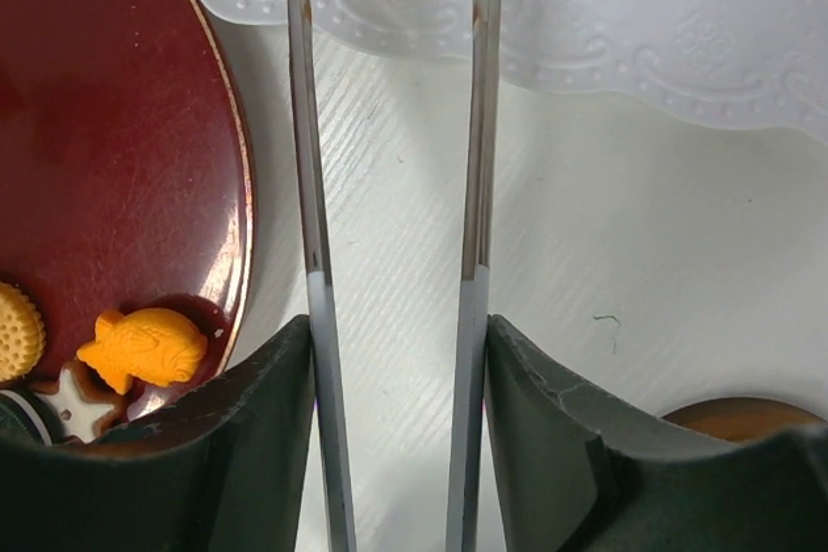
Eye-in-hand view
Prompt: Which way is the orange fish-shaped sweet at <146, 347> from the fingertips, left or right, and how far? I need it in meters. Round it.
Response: 0.10 meters to the left.

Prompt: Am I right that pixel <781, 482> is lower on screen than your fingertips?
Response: Yes.

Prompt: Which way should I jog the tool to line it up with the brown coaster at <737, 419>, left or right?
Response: Right.

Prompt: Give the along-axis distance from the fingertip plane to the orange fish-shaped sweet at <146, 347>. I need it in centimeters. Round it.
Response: 4 centimeters.

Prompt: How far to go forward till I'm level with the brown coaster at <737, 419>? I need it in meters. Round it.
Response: 0.01 meters.

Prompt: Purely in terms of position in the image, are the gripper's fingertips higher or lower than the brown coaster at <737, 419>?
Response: Higher.

